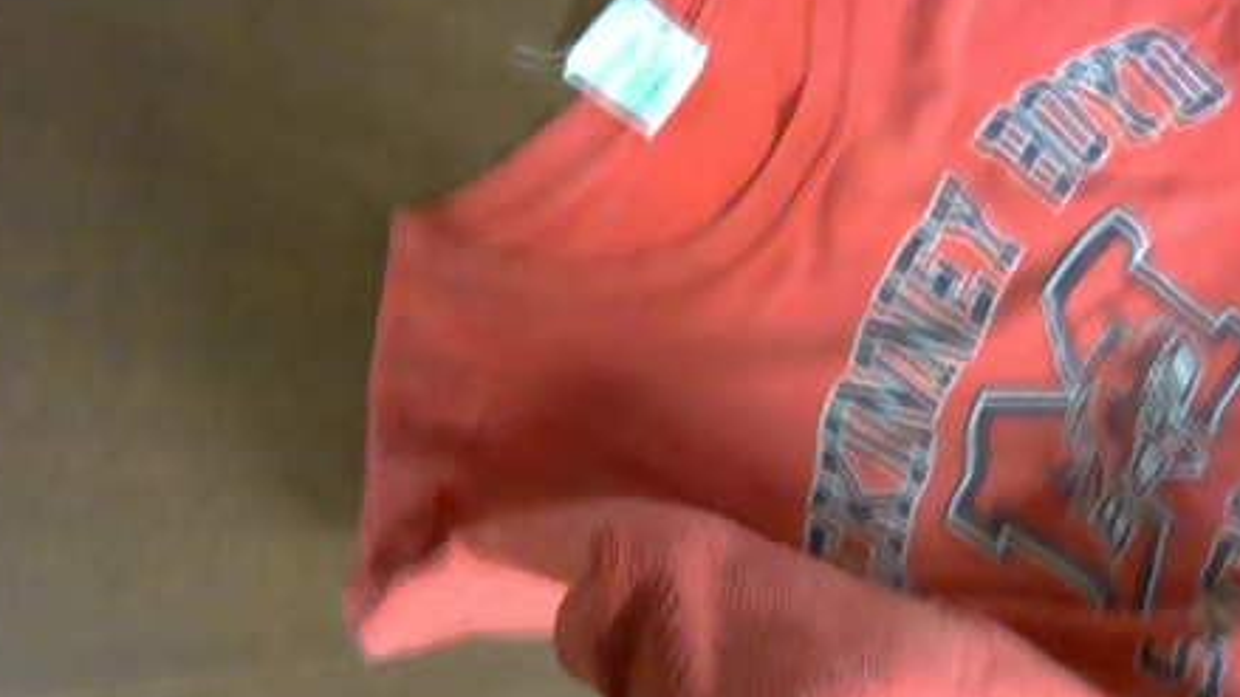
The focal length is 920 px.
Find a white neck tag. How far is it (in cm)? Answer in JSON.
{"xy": [634, 63], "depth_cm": 29.6}
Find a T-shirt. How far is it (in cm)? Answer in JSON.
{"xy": [1100, 320], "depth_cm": 36.2}
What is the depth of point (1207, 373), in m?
0.38
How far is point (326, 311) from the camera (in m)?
0.27
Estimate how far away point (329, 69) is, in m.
0.28
